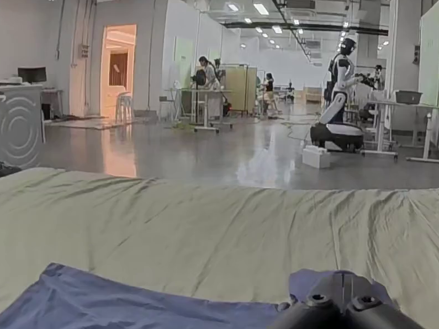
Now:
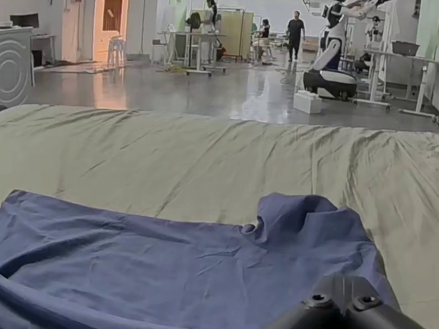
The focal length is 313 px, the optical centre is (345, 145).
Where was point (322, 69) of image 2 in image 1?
[329, 122]
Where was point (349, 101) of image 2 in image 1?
[356, 152]
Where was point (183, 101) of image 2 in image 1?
[191, 158]
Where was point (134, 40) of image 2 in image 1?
[141, 96]
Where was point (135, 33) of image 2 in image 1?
[142, 89]
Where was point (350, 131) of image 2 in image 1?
[365, 194]
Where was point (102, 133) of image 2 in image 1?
[124, 204]
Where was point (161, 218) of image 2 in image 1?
[199, 298]
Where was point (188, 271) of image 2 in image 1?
out of view
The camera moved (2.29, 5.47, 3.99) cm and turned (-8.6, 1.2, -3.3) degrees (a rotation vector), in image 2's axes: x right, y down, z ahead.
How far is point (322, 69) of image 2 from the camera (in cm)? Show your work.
Match in image 1: (329, 122)
Lens distortion: small
With the camera's turn undone = (329, 122) rotated by (8.6, -1.2, 3.3) degrees = (325, 73)
Disparity in y = 73 − 69 = 4 px, too small to triangulate
Estimated depth ≈ 410.3 cm
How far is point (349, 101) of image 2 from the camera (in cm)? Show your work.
Match in image 1: (356, 152)
Lens distortion: small
With the camera's turn undone = (356, 152) rotated by (8.6, -1.2, 3.3) degrees = (350, 105)
Disparity in y = 105 − 101 = 4 px, too small to triangulate
Estimated depth ≈ 415.9 cm
